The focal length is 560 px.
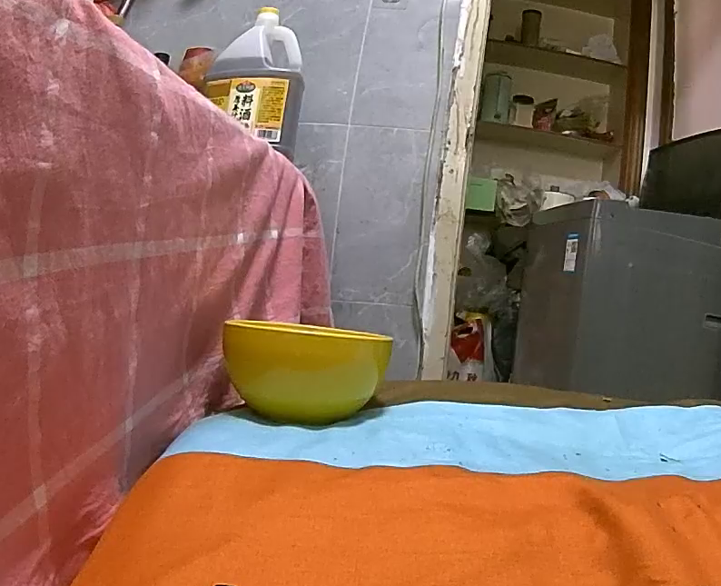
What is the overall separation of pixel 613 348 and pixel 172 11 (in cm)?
123.7

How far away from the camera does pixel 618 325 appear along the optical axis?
1243mm

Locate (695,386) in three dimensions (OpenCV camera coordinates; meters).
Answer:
(0.853, 0.211, 1.231)

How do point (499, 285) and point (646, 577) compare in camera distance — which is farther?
point (499, 285)

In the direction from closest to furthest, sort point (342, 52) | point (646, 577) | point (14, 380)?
point (646, 577) < point (14, 380) < point (342, 52)

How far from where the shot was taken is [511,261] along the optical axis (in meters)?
1.808

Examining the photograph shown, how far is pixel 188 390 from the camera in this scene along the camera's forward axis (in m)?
0.424

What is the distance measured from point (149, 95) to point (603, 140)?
220.0 cm

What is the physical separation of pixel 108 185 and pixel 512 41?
2.210 metres

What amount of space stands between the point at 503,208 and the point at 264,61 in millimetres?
1458

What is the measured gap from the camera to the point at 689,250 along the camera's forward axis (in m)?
1.228

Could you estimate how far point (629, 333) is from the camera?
1242mm

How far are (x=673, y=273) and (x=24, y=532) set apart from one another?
1390mm

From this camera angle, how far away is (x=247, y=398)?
0.415 m

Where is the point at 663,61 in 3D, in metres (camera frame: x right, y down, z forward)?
(1.158, -1.045, 1.941)

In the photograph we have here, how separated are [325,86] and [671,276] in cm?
93.3

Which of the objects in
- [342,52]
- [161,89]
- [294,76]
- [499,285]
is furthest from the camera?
[499,285]

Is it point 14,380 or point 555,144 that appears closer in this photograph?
point 14,380

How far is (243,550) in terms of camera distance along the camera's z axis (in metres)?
0.215

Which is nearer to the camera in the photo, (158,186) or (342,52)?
(158,186)

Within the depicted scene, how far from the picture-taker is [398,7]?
0.903 metres

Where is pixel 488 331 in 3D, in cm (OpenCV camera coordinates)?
(43.1, 12.6, 185.2)

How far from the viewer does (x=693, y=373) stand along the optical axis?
48.47 inches
